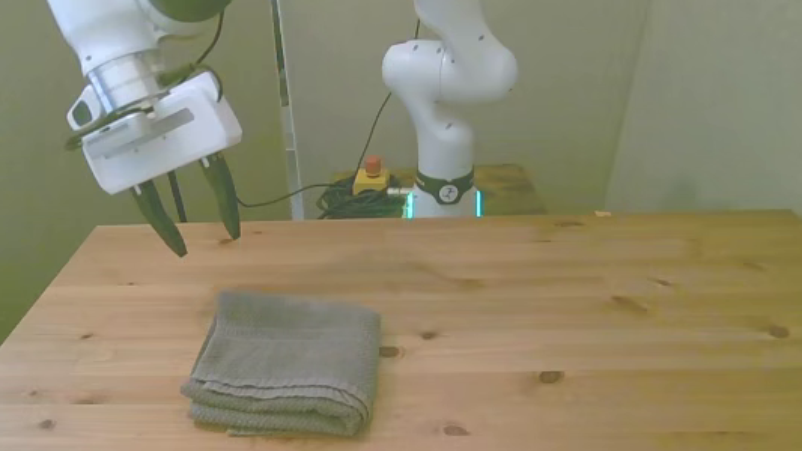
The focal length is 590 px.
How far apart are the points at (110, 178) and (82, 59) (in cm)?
13.8
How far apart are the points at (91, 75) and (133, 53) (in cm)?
5.1
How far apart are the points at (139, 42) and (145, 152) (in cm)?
11.7
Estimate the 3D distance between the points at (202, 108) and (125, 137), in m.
0.115
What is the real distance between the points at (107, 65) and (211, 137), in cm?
12.6
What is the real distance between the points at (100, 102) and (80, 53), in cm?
5.2
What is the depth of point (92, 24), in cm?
60.5
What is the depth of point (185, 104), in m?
0.629
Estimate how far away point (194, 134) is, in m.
0.640
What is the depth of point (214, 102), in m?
0.627
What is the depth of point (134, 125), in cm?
66.2
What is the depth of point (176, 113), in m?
0.640
